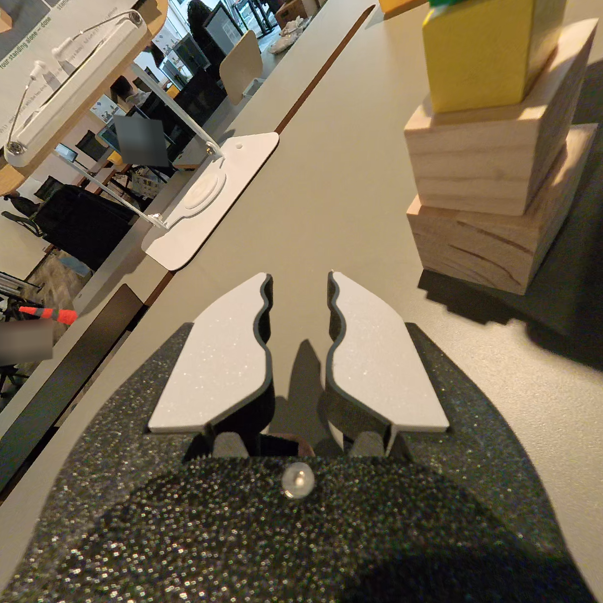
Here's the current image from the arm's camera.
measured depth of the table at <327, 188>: 24.7 cm
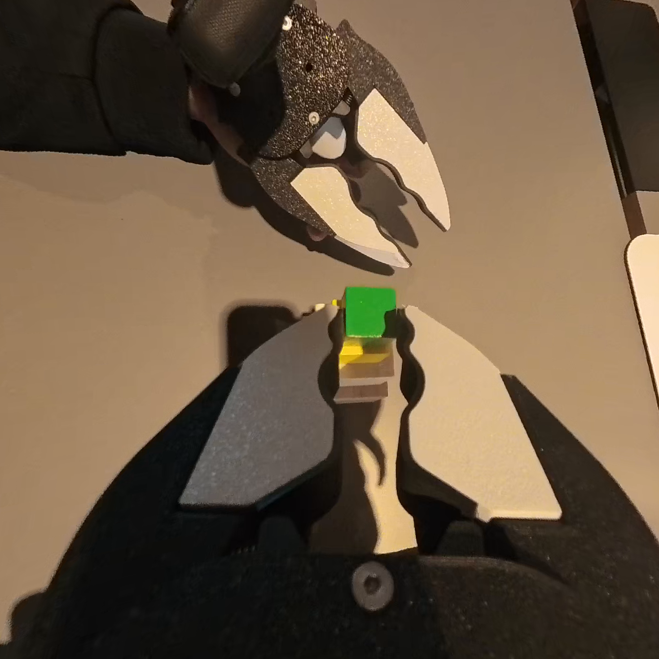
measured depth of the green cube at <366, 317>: 13.7 cm
